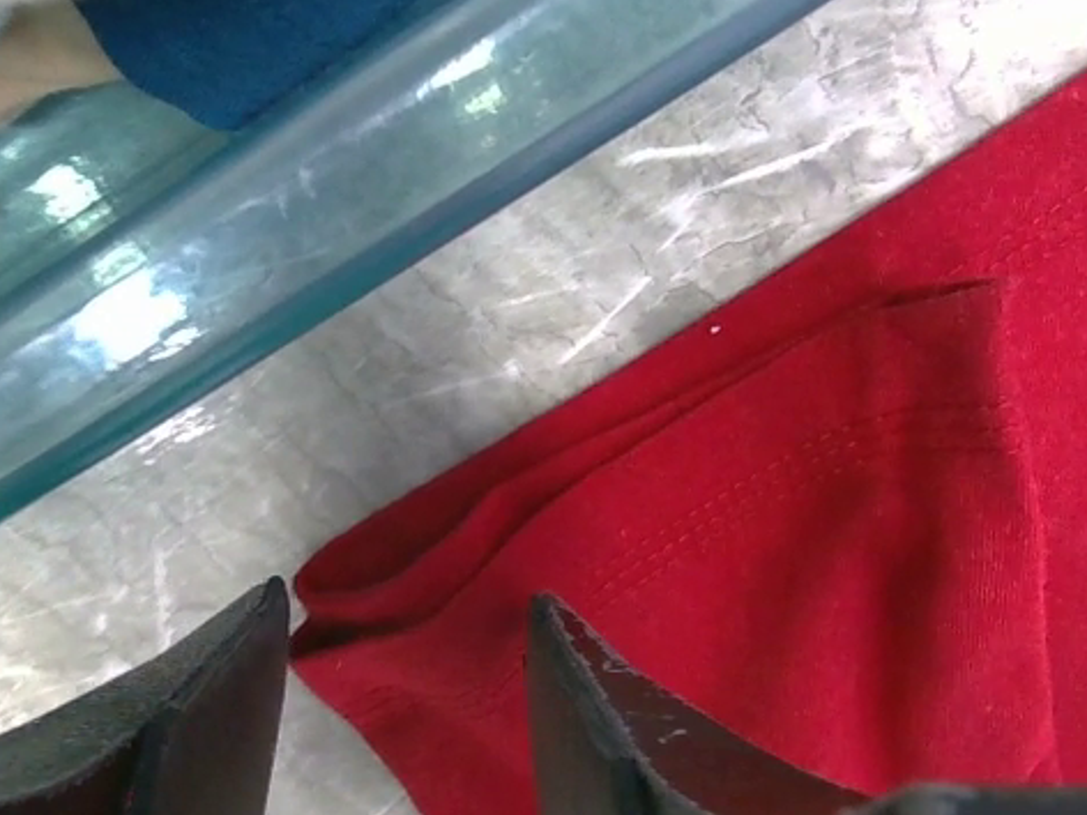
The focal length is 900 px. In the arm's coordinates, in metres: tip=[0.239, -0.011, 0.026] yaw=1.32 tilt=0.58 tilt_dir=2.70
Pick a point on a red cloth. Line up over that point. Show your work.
Red cloth: at (867, 521)
Going straight down, the gripper lands at: (400, 583)
Gap right in the image ≈ 0.084 m
Gap up in the image ≈ 0.010 m
Image right, in the arm's axes = (cos(yaw), sin(yaw)) = (cos(1.32), sin(1.32)) = (0.248, 0.969)
Image up, in the arm's axes = (-sin(yaw), cos(yaw)) = (-0.969, 0.248)
Move = gap right · image right + gap up · image up = 0.084 · (0.248, 0.969) + 0.010 · (-0.969, 0.248) = (0.011, 0.084) m
Target = tip + move = (0.239, -0.011) + (0.011, 0.084) = (0.250, 0.073) m
Distance to move = √(0.011² + 0.084²) = 0.085 m
Lined up already (within 0.02 m)? 0.085 ≥ 0.02, so no
